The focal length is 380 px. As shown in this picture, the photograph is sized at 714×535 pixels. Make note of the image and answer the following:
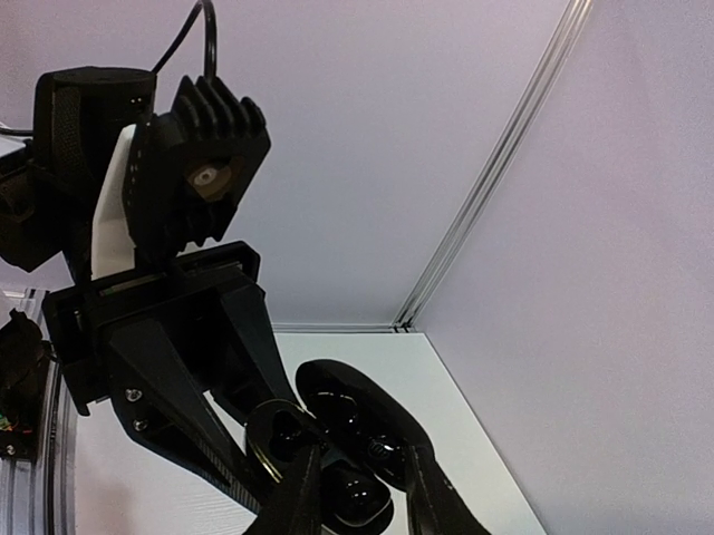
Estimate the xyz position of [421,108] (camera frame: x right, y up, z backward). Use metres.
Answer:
(0.103, 0.262, -0.588)

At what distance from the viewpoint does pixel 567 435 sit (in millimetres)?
529

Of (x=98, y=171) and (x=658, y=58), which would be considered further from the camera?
(x=658, y=58)

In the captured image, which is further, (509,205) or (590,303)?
(509,205)

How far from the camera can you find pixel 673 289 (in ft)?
1.355

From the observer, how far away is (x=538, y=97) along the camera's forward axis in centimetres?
62.1

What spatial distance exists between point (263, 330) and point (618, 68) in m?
0.691

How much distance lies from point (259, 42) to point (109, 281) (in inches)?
17.01

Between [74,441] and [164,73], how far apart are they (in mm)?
496

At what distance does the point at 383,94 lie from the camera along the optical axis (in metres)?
0.548

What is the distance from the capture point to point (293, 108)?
0.513 metres

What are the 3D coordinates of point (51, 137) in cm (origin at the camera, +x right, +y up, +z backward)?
(-15.0, 6.3, -13.7)

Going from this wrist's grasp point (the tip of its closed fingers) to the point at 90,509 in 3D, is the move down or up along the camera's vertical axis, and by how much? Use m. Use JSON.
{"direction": "down", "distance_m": 0.235}

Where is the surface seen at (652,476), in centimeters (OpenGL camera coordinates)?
(43.6, -31.1, -38.7)

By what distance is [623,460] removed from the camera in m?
0.434

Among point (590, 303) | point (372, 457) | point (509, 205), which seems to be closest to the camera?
point (372, 457)

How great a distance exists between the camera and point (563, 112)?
58.4 centimetres

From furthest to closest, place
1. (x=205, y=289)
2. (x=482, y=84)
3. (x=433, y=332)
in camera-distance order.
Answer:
(x=433, y=332), (x=482, y=84), (x=205, y=289)

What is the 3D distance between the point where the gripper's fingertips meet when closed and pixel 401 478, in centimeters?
1.1

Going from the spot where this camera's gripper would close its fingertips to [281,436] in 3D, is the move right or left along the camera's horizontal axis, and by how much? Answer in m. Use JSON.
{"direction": "left", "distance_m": 0.024}

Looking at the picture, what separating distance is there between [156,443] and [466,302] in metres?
0.711

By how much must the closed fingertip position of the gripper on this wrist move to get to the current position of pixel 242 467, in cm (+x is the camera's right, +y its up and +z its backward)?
(-3.7, -0.9, -1.0)

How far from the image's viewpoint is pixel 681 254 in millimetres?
406

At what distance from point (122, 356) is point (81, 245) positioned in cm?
9.5

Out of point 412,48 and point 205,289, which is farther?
point 412,48

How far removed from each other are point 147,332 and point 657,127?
66.5 centimetres

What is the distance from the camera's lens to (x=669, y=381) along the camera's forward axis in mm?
399
